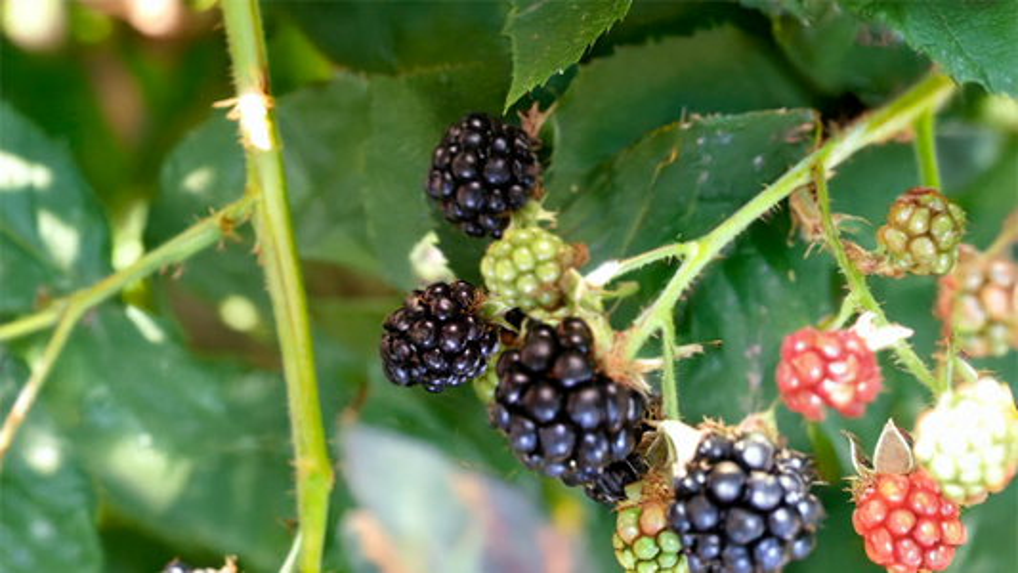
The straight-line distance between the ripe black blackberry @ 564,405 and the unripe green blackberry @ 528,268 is 2.2 cm.
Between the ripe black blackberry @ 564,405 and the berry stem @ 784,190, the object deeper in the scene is the berry stem.
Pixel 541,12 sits 16.9 cm from the camera.
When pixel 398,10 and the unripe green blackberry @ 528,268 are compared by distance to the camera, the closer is the unripe green blackberry @ 528,268.
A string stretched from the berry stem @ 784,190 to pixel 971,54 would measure 3.5 cm.
